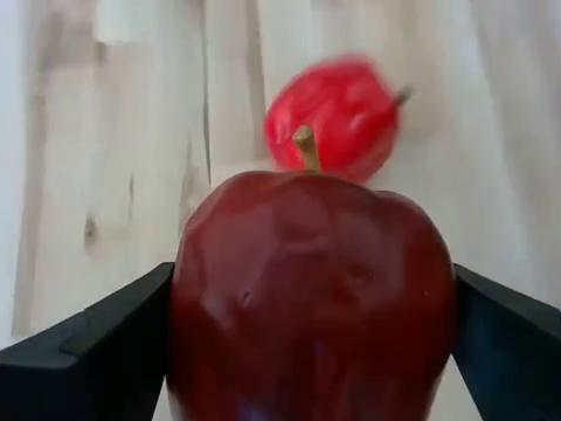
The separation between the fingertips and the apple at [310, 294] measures 1.4 inches.
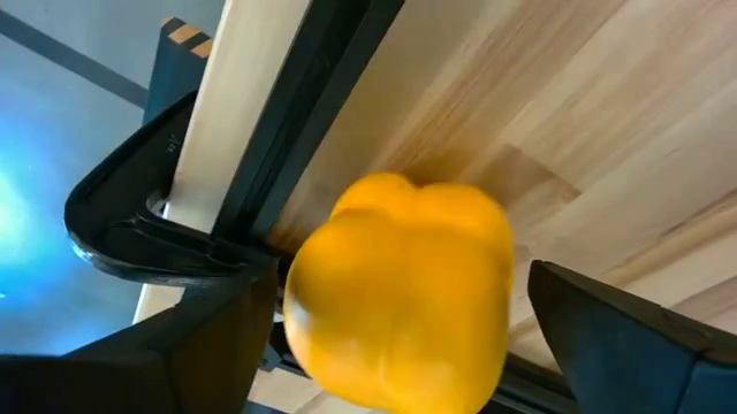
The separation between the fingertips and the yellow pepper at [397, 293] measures 0.5 inches.
